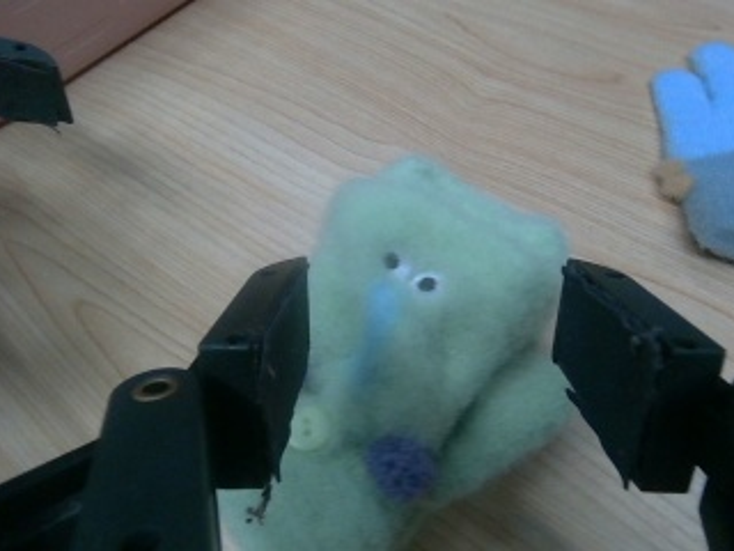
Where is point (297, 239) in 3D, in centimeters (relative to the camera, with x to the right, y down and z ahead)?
(-2.7, -1.4, 19.5)

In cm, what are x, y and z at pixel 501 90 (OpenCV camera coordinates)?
(6.3, -8.6, 23.0)

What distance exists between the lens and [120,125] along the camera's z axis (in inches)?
9.46

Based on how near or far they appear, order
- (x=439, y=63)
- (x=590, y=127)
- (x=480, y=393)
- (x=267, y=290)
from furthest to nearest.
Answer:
1. (x=439, y=63)
2. (x=590, y=127)
3. (x=480, y=393)
4. (x=267, y=290)

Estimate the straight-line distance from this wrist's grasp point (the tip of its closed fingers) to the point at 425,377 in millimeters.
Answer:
18

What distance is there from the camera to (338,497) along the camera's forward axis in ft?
0.37

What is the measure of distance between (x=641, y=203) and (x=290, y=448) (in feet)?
0.52

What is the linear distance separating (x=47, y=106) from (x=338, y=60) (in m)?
0.14

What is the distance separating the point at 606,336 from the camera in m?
0.08

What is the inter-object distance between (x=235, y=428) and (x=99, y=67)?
0.26m

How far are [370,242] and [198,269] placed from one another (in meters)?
0.10

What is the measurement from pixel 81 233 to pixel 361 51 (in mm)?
157

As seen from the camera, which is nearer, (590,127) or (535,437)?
(535,437)

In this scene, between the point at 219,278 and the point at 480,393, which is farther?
the point at 219,278

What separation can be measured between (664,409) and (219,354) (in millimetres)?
62

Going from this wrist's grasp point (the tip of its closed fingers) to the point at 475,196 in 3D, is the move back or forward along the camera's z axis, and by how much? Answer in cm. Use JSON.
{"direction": "forward", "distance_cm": 1.9}

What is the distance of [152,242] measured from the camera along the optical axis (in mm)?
201

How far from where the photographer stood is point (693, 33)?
240 millimetres

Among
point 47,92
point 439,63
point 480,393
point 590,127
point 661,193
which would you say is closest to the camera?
point 480,393

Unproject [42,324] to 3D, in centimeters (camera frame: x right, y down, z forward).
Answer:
(-11.9, 1.8, 18.6)

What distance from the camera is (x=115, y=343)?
0.18m

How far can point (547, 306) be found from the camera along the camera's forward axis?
0.11 m

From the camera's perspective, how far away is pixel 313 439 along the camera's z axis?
11.9 cm

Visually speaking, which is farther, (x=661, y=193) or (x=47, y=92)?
(x=661, y=193)

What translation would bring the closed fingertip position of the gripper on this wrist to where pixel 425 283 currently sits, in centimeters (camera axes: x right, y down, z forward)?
(0.2, -0.4, 1.4)

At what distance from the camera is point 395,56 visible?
250 millimetres

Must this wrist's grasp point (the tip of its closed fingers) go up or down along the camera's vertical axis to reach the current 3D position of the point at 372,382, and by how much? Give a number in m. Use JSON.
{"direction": "down", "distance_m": 0.019}
